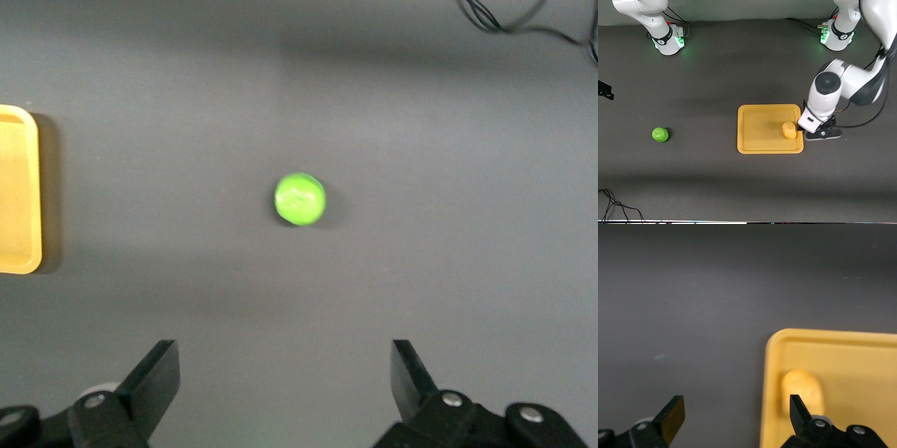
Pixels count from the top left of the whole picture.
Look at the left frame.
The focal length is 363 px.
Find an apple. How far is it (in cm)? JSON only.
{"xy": [301, 199], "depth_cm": 51.4}
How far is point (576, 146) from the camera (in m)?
0.549
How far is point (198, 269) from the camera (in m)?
0.601
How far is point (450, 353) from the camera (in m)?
0.612
